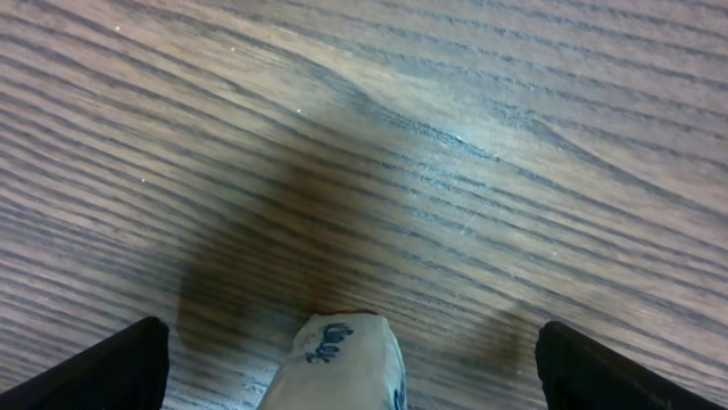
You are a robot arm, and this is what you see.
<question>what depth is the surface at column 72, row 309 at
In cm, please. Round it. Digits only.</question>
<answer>10</answer>
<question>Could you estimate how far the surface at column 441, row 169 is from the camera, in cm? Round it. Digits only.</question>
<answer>11</answer>
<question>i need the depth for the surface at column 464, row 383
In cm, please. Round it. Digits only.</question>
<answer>11</answer>
